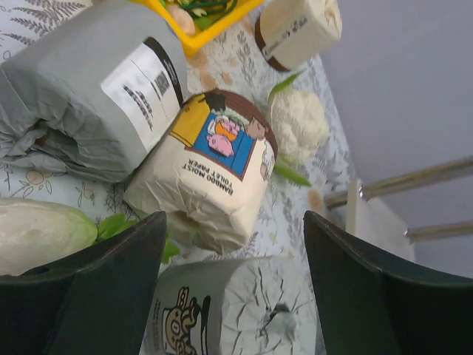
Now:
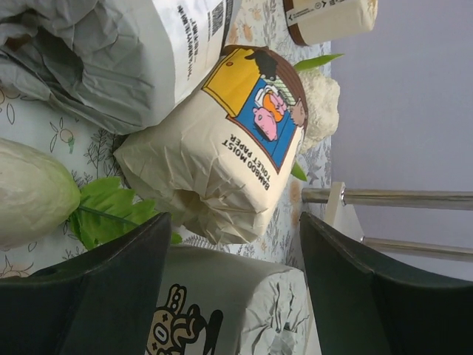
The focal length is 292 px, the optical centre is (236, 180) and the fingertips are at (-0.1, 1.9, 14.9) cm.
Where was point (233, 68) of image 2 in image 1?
[190, 112]
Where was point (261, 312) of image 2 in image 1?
[241, 291]
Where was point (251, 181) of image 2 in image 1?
[213, 190]
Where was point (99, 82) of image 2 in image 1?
[88, 149]
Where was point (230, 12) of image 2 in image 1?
[175, 76]
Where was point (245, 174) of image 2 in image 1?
[205, 186]
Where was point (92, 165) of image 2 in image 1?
[110, 211]
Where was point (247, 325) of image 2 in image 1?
[227, 301]
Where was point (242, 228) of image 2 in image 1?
[227, 231]
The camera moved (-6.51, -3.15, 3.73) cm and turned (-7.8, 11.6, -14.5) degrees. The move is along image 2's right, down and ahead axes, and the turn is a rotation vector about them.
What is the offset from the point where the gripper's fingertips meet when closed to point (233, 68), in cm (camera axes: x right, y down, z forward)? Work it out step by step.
Match in image 1: (190, 112)
Lens distortion: small
Without the rotation = (190, 112) rotated by (7.8, -11.6, 14.5) degrees = (150, 46)
Disparity in x = 150 − 233 = -83 px
Pixels from centre = 150 − 236 = -86 px
Depth = (focal length × move right − pixels from centre × move ahead) ÷ disparity = (292 × (-6.51) − (-86) × 3.73) ÷ (-83) = (-1900.92 − (-320.78)) ÷ (-83) = -1580.14 ÷ (-83) = 19.0 cm
Right of the camera = (x − centre x) × depth ÷ focal length = (233 − 236) × 19.0 ÷ 292 = -0.2 cm
Down from the camera = (y − centre y) × depth ÷ focal length = (68 − 180) × 19.0 ÷ 292 = -7.3 cm
From the fingertips = (right, down, depth) − fingertips = (-0.2, -7.3, 19.0) − (-0.1, 1.9, 14.9) = (-0.1, -9.2, 4.1) cm
Is that point where the fingertips would close? no
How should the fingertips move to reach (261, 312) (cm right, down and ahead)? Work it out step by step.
Match in image 1: (241, 291)
Lens distortion: small
Without the rotation = (241, 291) rotated by (7.8, -11.6, 14.5) degrees = (160, 240)
Disparity in x = 160 − 261 = -101 px
Pixels from centre = 160 − 236 = -76 px
Depth = (focal length × move right − pixels from centre × move ahead) ÷ disparity = (292 × (-6.51) − (-76) × 3.73) ÷ (-101) = (-1900.92 − (-283.48)) ÷ (-101) = -1617.44 ÷ (-101) = 16.0 cm
Right of the camera = (x − centre x) × depth ÷ focal length = (261 − 236) × 16.0 ÷ 292 = 1.4 cm
Down from the camera = (y − centre y) × depth ÷ focal length = (312 − 180) × 16.0 ÷ 292 = 7.2 cm
From the fingertips = (right, down, depth) − fingertips = (1.4, 7.2, 16.0) − (-0.1, 1.9, 14.9) = (1.5, 5.3, 1.1) cm
Is that point where the fingertips would close? no
